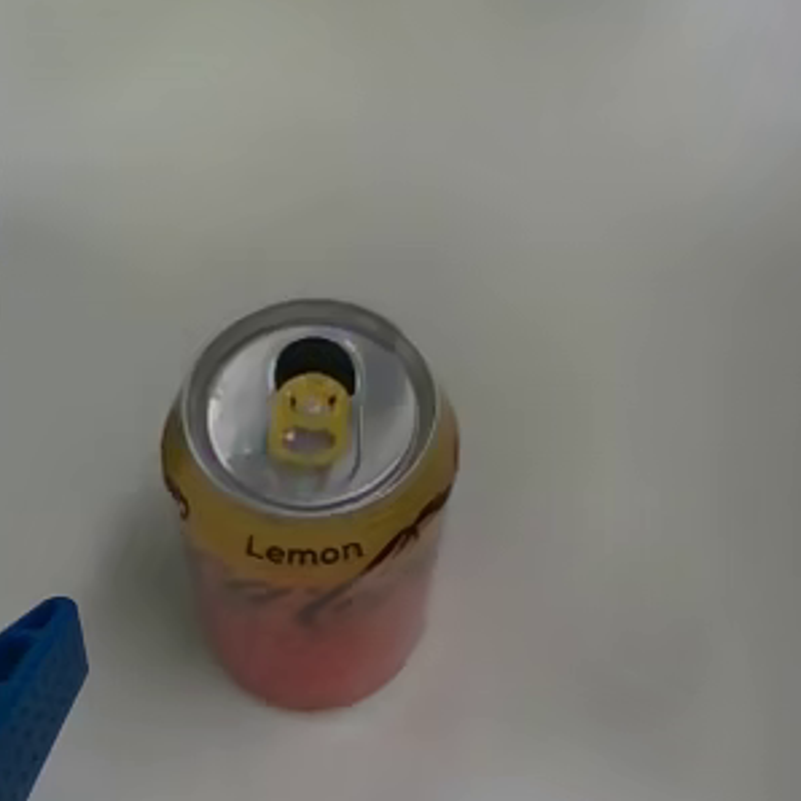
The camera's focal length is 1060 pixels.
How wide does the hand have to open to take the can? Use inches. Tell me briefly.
Roughly 2.3 in.
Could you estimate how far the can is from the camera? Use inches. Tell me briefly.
Close to 8.6 in.
